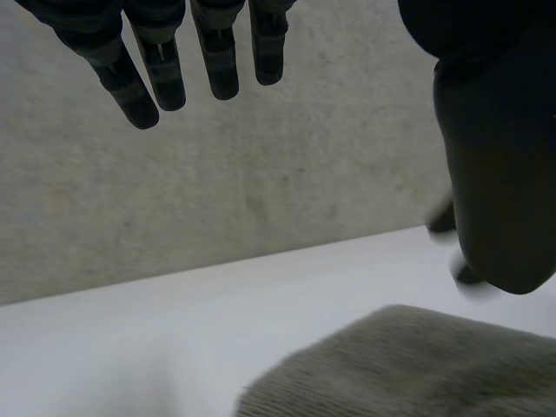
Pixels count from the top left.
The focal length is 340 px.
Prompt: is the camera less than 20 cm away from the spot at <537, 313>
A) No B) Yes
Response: A

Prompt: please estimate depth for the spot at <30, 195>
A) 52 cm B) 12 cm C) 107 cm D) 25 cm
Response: A

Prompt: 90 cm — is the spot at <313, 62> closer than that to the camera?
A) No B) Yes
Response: B

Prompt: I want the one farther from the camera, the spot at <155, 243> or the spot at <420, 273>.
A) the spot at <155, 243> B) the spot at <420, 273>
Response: A

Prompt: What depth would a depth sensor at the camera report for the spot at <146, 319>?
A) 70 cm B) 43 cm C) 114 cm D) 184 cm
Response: B

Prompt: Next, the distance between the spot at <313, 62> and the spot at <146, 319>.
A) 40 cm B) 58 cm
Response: B

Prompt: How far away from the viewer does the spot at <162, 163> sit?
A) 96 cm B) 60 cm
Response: B

